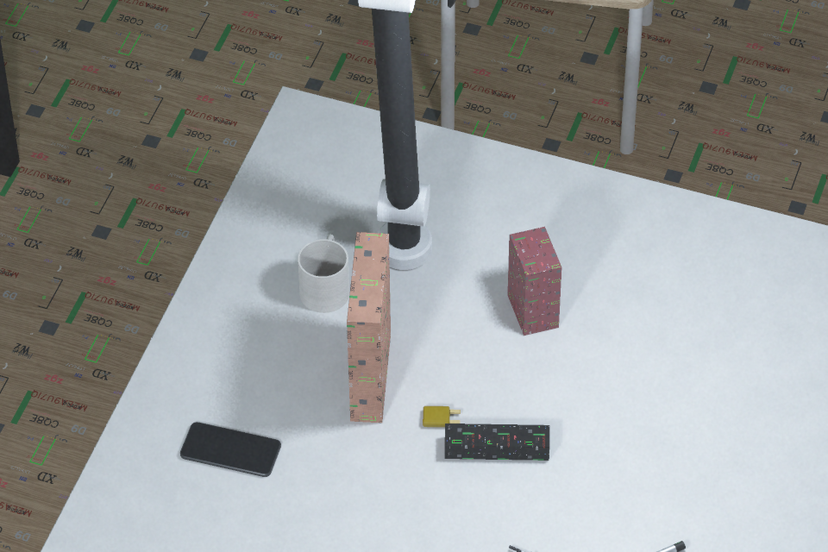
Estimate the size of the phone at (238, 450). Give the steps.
True size: about 15.8 cm
Opposite edges: (185, 439), (276, 459)
Apparent size = sqrt((276 - 185)^2 + (459 - 439)^2) = 93 px
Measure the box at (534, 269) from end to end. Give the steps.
True size: about 18.7 cm
Opposite edges: (533, 333), (536, 229)
Apparent size = sqrt((536 - 533)^2 + (333 - 229)^2) = 104 px
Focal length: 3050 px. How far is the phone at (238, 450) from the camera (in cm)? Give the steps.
Distance = focal length * true size / apparent size = 3050 * 15.8 / 93 = 518.2 cm
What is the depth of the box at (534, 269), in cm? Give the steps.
Distance = focal length * true size / apparent size = 3050 * 18.7 / 104 = 548.4 cm
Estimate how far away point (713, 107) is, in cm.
649.1
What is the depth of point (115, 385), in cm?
602.3
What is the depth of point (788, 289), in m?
5.293
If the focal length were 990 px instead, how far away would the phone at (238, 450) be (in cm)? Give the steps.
Distance = focal length * true size / apparent size = 990 * 15.8 / 93 = 168.2 cm
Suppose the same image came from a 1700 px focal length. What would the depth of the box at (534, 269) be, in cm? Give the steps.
Distance = focal length * true size / apparent size = 1700 * 18.7 / 104 = 305.7 cm
